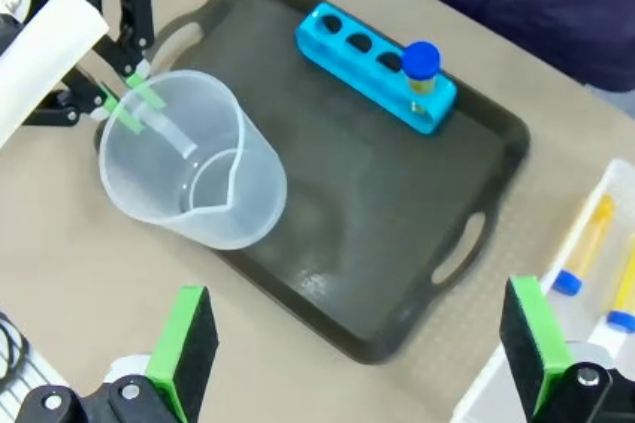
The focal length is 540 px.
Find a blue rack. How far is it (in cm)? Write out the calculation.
Location: (354, 54)
Endpoints: (304, 19), (447, 113)
Size in pixels = √((447 − 304)² + (113 − 19)²) = 171 px
Actual size ≈ 17.4 cm
Distance from the camera = focal length × actual size / size in pixels = 540 × 17.4 / 171 = 54.9 cm
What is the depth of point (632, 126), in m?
0.556
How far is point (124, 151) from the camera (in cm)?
33.1
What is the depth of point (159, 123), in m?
0.351
